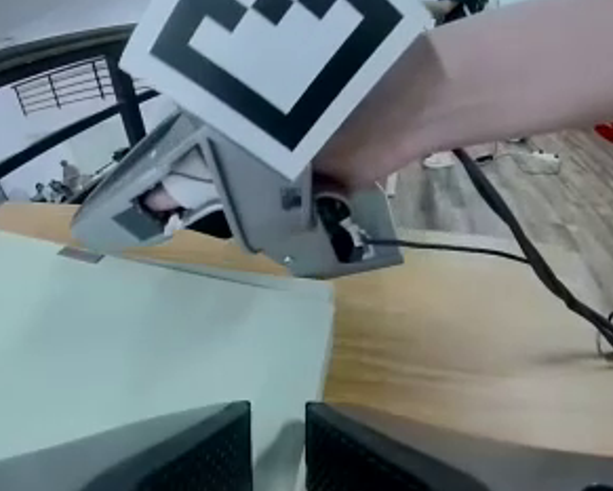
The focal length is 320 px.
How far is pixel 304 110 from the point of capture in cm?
8.9

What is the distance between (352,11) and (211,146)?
58mm

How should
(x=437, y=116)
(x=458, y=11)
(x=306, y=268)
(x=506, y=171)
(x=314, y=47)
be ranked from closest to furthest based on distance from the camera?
(x=314, y=47) → (x=437, y=116) → (x=306, y=268) → (x=458, y=11) → (x=506, y=171)

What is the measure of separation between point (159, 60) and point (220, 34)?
0.018 m

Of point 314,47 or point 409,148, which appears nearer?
point 314,47

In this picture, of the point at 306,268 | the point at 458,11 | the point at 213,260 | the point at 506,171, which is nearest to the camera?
the point at 306,268

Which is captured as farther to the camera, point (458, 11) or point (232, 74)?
point (458, 11)

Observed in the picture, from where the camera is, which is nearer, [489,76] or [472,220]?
[489,76]

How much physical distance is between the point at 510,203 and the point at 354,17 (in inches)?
87.60

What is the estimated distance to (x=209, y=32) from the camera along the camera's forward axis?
0.241 ft

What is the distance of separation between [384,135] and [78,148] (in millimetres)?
7539

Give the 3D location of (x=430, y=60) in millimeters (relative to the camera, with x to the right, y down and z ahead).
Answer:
(52, -77, 117)

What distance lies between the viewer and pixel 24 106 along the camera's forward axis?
584.1 centimetres

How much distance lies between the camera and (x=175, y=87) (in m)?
0.079

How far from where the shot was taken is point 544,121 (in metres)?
0.120

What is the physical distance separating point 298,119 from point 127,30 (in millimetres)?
1100

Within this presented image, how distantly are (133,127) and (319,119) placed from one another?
1063 millimetres

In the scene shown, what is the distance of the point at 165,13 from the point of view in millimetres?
69

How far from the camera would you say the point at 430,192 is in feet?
6.541

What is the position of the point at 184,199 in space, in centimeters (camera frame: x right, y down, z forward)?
(-5.2, -2.0, 12.8)

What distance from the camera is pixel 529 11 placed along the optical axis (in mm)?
101

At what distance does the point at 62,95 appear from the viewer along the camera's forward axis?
5.613 metres

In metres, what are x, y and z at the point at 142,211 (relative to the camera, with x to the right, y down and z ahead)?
(-0.073, -0.015, 0.130)
